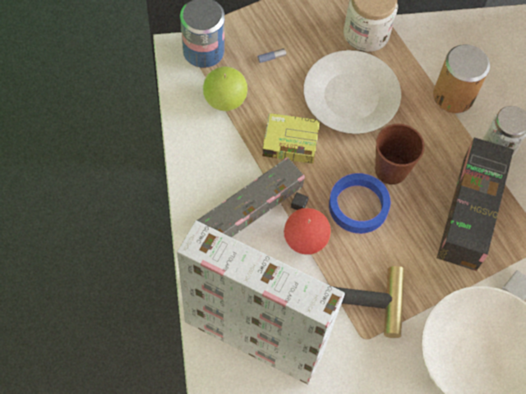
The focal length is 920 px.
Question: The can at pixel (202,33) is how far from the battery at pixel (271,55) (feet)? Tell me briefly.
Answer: Around 0.5 ft.

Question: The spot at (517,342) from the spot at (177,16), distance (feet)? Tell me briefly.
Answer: Roughly 3.3 ft in a straight line.

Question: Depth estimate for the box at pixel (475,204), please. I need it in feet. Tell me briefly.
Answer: Approximately 4.8 ft.

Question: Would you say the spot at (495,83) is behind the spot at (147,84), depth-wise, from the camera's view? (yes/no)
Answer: No

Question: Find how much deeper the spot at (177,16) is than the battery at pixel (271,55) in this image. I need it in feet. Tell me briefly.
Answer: That's about 1.1 ft.

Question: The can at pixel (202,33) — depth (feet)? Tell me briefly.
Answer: Depth: 5.0 ft.

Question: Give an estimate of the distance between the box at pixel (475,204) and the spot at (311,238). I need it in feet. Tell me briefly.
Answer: It comes to 0.9 ft.

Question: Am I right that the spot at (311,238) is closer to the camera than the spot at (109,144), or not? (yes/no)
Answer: Yes

